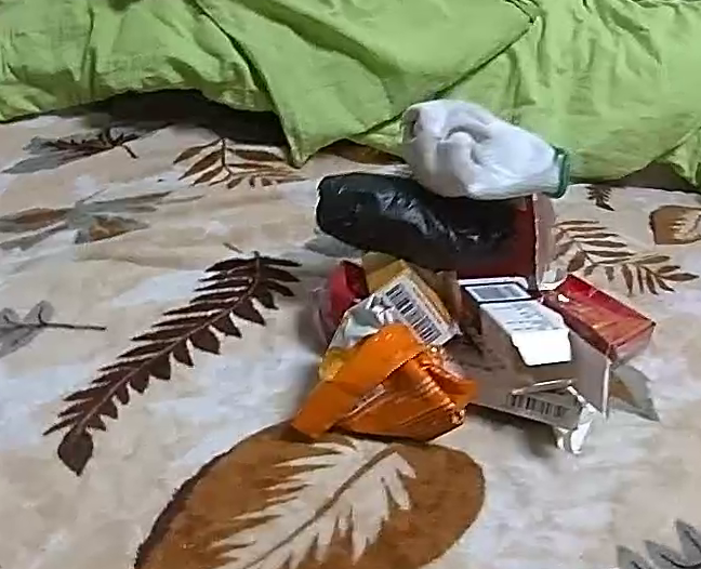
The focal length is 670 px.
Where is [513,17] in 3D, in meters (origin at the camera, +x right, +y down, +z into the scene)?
(0.192, -0.315, 0.720)

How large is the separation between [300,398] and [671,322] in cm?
29.6

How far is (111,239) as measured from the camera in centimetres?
47.2

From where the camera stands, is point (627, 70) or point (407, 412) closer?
point (407, 412)

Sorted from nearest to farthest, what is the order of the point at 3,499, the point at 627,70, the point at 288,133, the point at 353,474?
the point at 3,499 → the point at 353,474 → the point at 288,133 → the point at 627,70

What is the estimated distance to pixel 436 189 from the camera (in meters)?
0.360

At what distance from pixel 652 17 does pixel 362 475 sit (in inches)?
29.40

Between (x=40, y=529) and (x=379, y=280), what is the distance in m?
0.213

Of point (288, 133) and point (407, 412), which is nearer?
point (407, 412)

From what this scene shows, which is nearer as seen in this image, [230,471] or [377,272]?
[230,471]

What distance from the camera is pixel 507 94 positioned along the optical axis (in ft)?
2.397

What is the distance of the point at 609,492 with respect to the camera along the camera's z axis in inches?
11.76

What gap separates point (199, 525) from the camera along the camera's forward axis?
252mm

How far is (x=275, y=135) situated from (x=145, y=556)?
53.4 cm

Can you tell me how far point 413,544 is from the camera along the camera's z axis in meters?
0.258

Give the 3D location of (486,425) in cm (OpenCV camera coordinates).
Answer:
(7.2, 7.3, 33.9)

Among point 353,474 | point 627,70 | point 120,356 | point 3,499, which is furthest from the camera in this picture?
point 627,70

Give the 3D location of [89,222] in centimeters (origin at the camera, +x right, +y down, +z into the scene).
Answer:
(-20.5, -5.4, 49.8)

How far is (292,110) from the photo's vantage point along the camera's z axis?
64.0cm

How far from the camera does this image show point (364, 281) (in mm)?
366

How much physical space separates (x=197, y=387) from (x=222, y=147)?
380 mm

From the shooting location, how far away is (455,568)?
0.249m

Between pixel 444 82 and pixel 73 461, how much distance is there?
0.559 m
